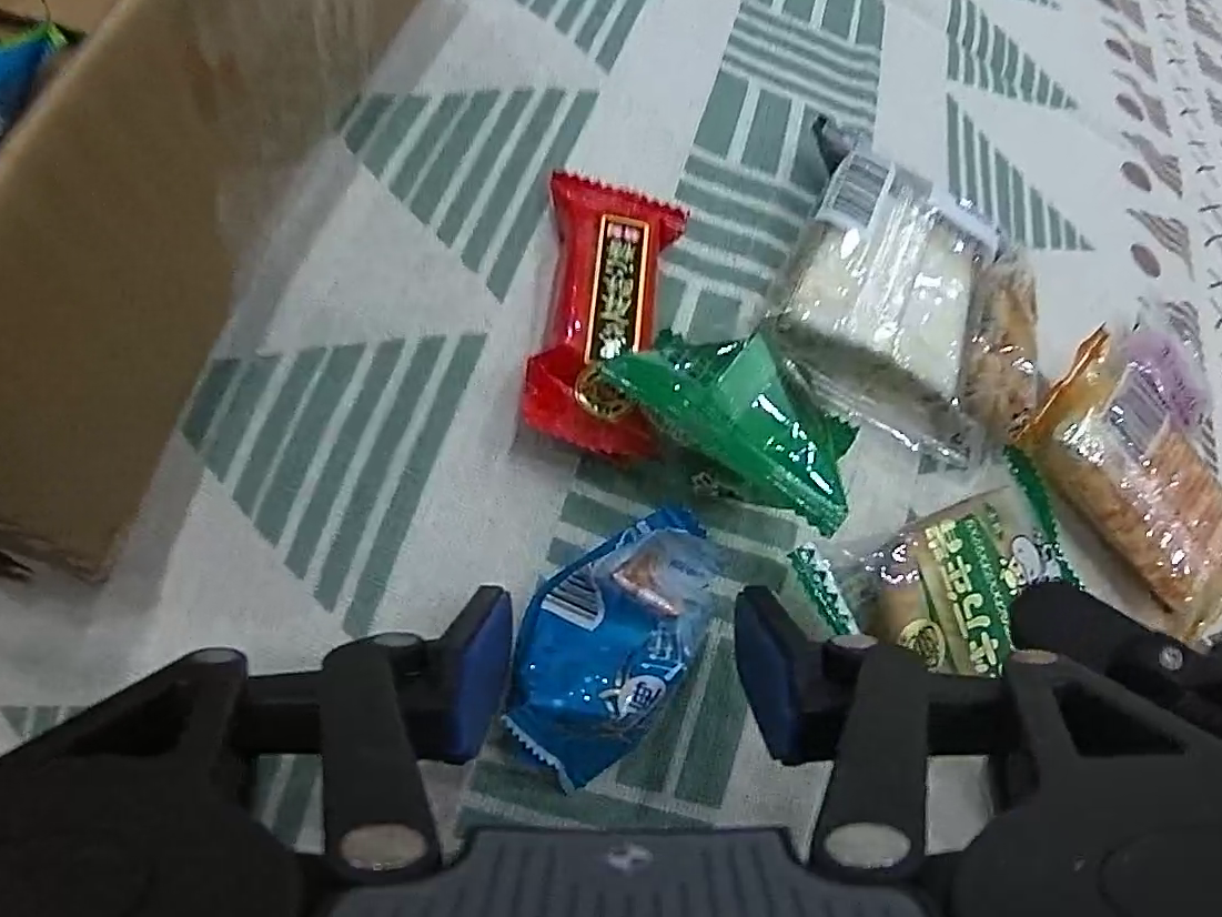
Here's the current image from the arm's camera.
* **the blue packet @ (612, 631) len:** 5 centimetres
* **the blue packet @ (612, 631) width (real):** 3 centimetres
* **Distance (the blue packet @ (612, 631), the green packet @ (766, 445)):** 4 centimetres
